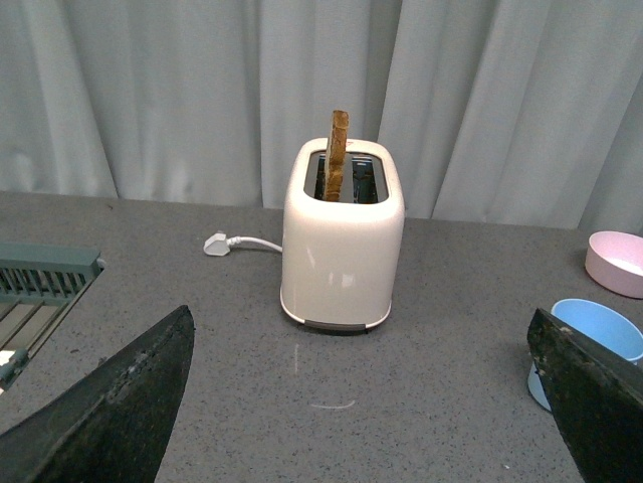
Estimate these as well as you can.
How much does the wrist need to advance for the fingertips to be even with the blue cup seen at (590, 317) (mm)? Leave out the unit. -> 244
In which direction and by how much should the end effector translate sideways to align with the blue cup seen at (590, 317) (mm)? Leave out the unit. Count right as positive. -> 272
